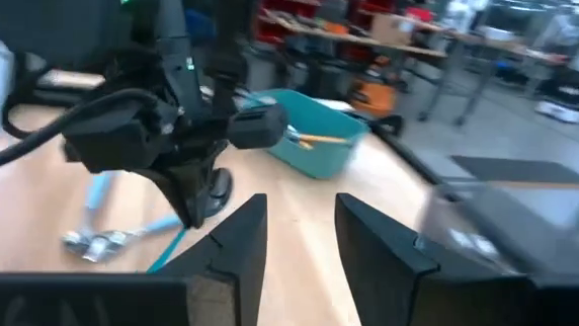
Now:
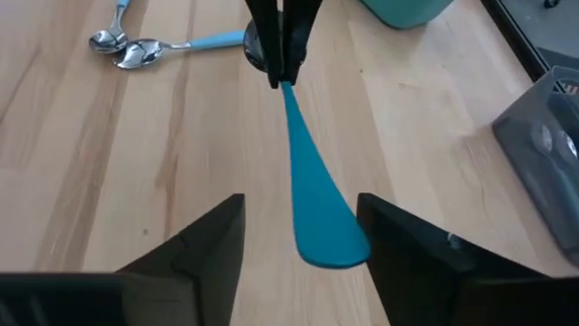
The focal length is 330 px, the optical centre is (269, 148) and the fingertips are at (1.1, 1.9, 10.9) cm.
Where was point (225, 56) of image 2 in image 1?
[170, 234]
